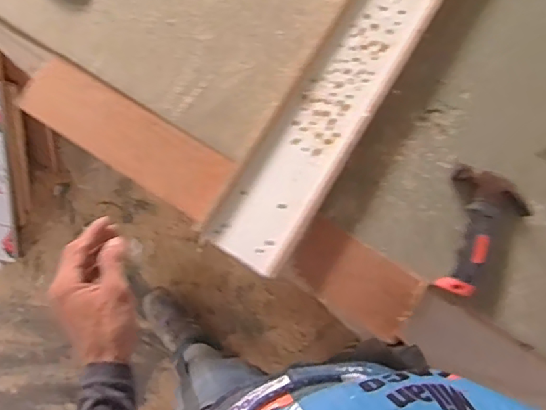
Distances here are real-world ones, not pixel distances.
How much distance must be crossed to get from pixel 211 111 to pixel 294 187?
14.8 cm

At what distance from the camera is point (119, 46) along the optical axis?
0.676 m

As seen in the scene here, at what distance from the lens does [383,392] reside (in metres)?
0.459

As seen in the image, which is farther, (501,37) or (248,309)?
(248,309)

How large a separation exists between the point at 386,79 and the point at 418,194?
0.152 m

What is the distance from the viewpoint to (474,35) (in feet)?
2.332

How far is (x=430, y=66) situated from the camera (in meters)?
0.692

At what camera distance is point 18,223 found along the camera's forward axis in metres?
1.359

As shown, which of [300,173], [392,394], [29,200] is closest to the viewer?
[392,394]

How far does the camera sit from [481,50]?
2.333 ft

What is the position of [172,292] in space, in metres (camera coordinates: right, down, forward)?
(-0.263, 0.221, 1.370)

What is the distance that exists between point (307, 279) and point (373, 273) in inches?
3.24

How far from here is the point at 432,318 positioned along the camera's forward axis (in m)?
0.833

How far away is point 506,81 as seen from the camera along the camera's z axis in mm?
707

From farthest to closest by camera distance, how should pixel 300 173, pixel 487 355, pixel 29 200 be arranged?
pixel 29 200, pixel 487 355, pixel 300 173

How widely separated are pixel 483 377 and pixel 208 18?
2.189 ft

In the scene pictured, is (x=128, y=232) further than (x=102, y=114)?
Yes

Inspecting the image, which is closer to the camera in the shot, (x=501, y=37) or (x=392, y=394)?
(x=392, y=394)

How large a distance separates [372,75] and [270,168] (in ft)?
0.594

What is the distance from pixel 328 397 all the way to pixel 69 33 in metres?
0.545

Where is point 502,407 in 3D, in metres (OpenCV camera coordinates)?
(0.183, 0.160, 0.454)

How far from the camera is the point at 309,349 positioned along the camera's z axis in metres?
1.396

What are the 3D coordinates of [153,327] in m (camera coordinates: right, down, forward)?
(-0.306, 0.307, 1.355)
